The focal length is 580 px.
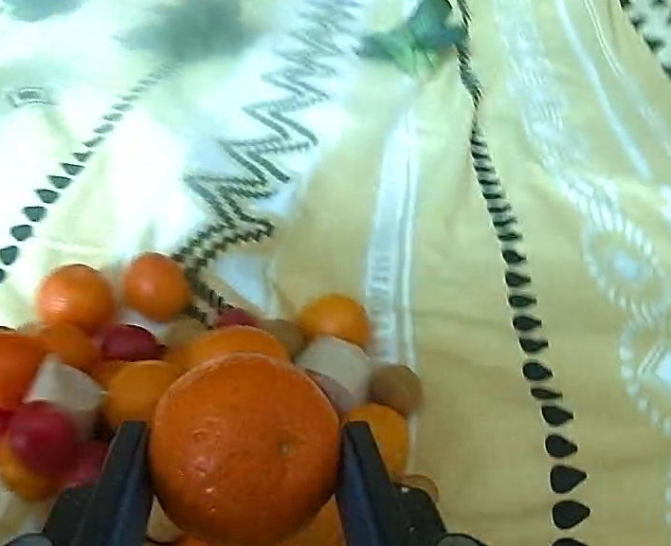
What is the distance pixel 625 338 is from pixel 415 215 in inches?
6.33

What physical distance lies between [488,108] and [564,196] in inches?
5.93

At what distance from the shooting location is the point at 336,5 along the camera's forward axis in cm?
77.7

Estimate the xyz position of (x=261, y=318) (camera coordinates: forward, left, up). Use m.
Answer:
(0.296, 0.038, -0.023)

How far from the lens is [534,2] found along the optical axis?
2.877ft

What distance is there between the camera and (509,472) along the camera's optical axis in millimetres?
244

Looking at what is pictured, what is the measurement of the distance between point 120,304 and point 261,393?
0.23 meters

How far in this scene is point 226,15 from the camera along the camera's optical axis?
55.3cm

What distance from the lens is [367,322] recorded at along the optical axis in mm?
290

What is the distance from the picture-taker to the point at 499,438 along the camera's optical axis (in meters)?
0.26

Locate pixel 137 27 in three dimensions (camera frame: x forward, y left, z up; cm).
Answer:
(62.5, 22.5, 29.8)

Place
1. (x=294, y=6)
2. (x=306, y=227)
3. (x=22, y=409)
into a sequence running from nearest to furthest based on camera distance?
(x=22, y=409), (x=306, y=227), (x=294, y=6)

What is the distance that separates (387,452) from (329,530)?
5.1 centimetres

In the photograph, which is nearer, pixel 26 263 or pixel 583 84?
pixel 26 263

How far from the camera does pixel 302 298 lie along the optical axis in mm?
325

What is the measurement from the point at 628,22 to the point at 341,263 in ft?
2.47

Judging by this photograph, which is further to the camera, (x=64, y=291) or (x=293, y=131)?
(x=293, y=131)

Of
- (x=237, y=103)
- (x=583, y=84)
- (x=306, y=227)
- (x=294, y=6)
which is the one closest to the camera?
(x=306, y=227)

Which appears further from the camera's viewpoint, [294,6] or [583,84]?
[294,6]

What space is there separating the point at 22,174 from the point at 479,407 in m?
0.33

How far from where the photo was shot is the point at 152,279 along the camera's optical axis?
300 millimetres

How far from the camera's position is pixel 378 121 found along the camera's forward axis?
48.8 cm

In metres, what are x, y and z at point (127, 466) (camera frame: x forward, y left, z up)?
(0.094, 0.036, -0.034)
